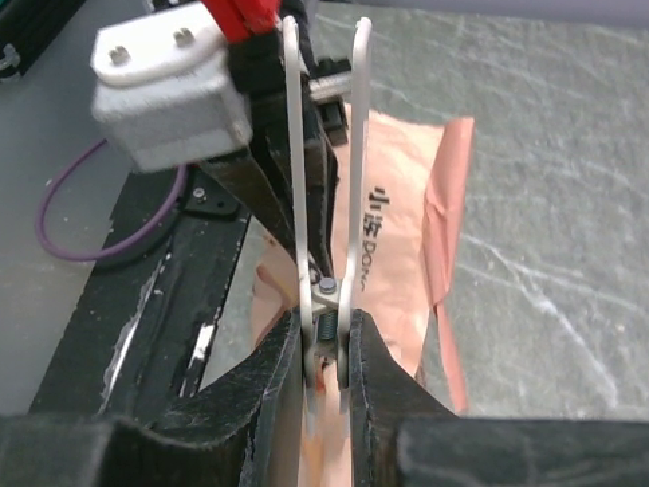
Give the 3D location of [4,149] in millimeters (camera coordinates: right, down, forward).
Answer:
(-320, -94, 540)

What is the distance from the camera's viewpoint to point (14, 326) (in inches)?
16.91

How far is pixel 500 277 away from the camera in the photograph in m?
0.441

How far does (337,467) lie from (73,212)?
0.373m

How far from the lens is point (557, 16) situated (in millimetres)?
668

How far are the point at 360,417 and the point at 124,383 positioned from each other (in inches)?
14.49

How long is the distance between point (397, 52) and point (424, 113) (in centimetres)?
10.2

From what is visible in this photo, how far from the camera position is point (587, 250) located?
17.81 inches

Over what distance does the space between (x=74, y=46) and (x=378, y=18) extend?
1.181ft

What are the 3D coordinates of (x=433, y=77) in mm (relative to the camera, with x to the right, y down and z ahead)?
(121, -184, 584)

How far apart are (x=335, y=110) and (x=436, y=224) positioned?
94 mm

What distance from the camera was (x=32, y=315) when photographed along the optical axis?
43.4 cm

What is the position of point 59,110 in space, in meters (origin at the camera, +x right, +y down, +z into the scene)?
(-0.278, -0.140, 0.568)

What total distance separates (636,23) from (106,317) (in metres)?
0.702

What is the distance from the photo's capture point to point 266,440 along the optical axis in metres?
0.074

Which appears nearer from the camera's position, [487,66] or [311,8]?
[487,66]

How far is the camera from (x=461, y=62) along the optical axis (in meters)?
0.596

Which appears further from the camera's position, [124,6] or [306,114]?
[124,6]

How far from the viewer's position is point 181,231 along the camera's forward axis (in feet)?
1.563

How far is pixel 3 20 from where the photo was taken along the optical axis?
1.835 ft

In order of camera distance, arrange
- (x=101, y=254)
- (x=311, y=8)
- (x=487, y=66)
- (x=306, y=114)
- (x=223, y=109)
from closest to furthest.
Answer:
1. (x=223, y=109)
2. (x=306, y=114)
3. (x=101, y=254)
4. (x=487, y=66)
5. (x=311, y=8)

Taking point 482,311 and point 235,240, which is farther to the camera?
point 235,240

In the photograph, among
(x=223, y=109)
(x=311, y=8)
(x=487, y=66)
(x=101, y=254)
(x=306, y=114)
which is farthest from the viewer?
(x=311, y=8)
